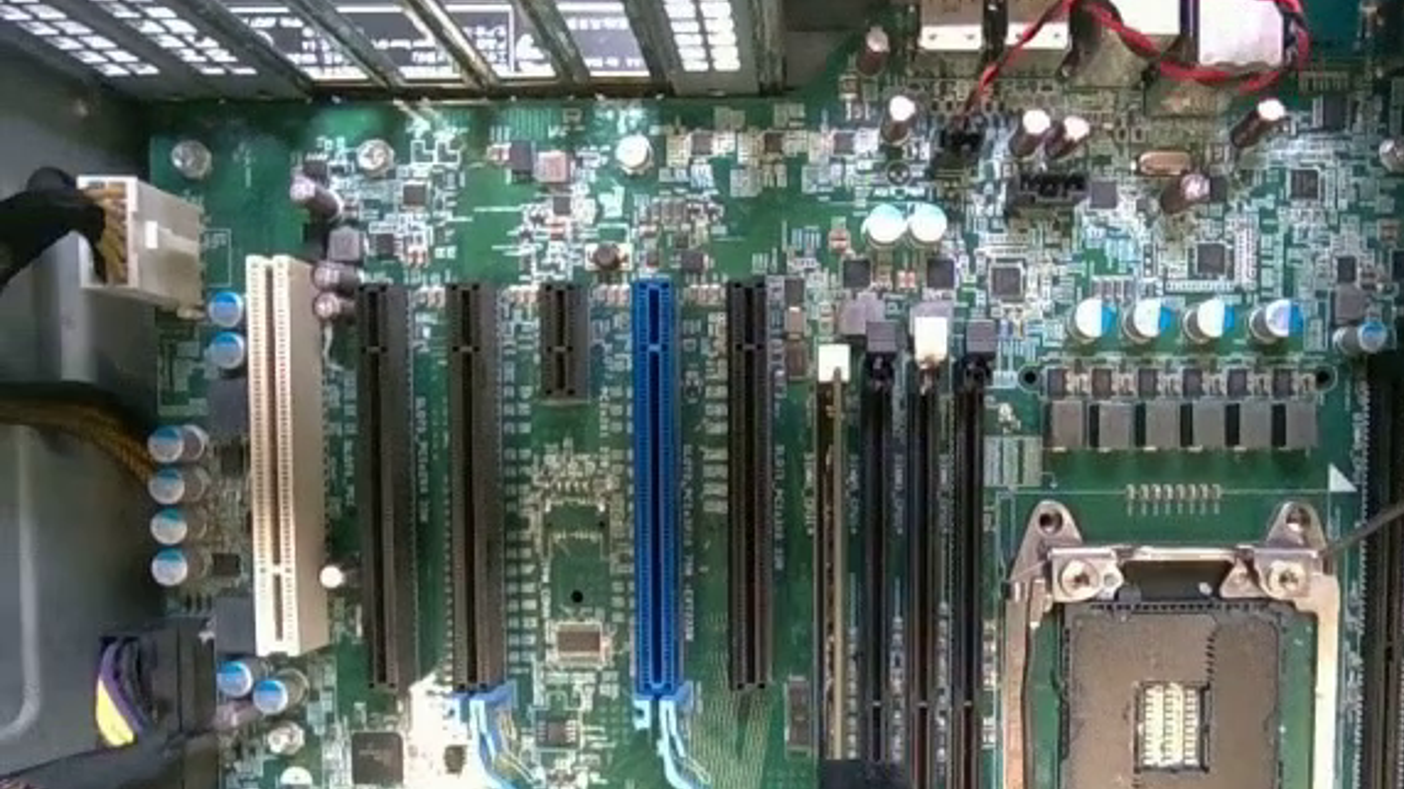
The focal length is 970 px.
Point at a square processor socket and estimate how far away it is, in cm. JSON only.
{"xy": [1171, 686], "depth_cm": 21.8}
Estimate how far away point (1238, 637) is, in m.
0.216
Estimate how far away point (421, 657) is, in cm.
21.9
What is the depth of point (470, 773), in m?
0.221
